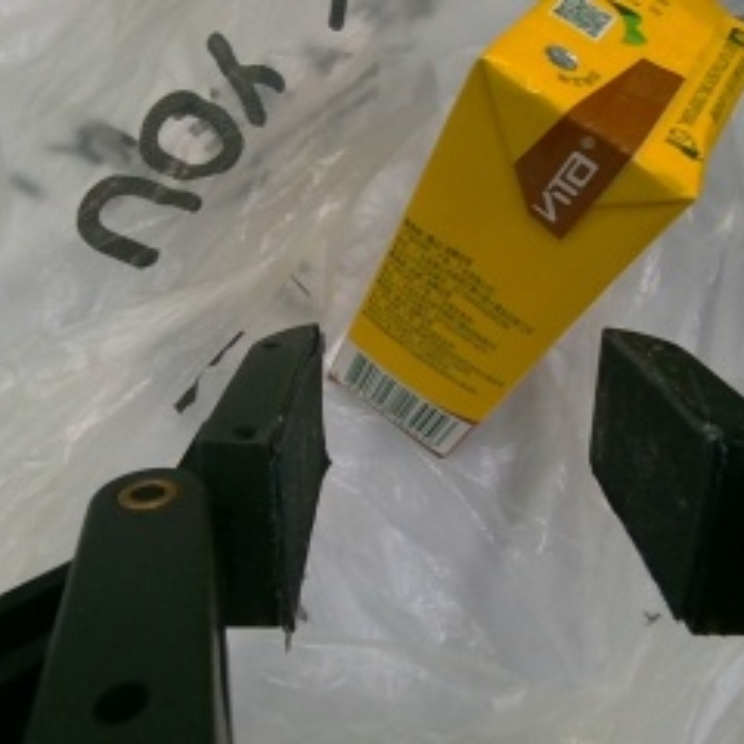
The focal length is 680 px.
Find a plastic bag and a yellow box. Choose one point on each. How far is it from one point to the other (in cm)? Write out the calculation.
Plastic bag: pixel (516, 618), depth: about 17.5 cm
Yellow box: pixel (599, 91), depth: about 10.6 cm
Offset across the image: about 10.8 cm
Depth offset = 17.5 - 10.6 = 6.9 cm
Total distance = sqrt(offset across the image^2 + depth offset^2) = sqrt(10.8^2 + 6.9^2) = 12.8 cm
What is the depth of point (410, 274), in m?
0.14
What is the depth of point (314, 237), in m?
0.21
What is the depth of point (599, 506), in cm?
19.7
